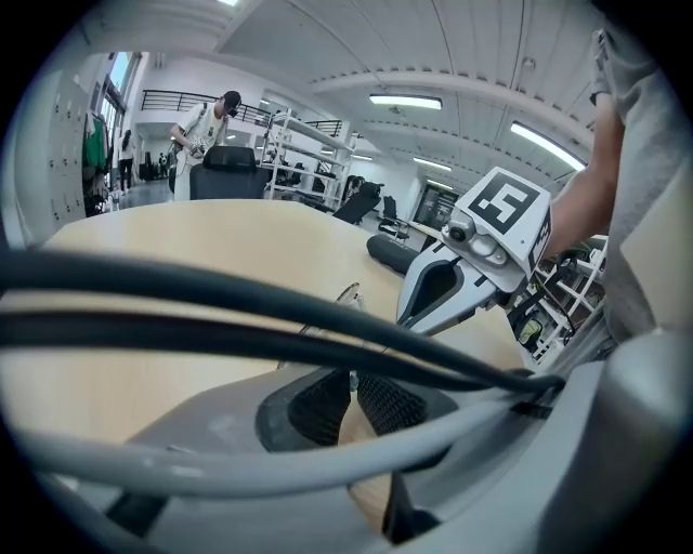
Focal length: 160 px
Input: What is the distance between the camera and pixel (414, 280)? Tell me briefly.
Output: I'd estimate 18.1cm.
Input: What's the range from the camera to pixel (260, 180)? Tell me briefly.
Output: Approximately 94.5cm.
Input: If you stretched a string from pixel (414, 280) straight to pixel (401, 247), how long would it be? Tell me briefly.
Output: About 17.5cm.
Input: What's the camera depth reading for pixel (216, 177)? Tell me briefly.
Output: That's 77.0cm.
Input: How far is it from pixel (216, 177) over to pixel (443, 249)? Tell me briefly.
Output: Best guess: 127.7cm.
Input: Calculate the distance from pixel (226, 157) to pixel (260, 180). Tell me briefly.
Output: I get 27.4cm.
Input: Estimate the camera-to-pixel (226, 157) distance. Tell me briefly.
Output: Depth: 75.6cm.
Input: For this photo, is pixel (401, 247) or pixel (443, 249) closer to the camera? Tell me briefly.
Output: That's pixel (443, 249).
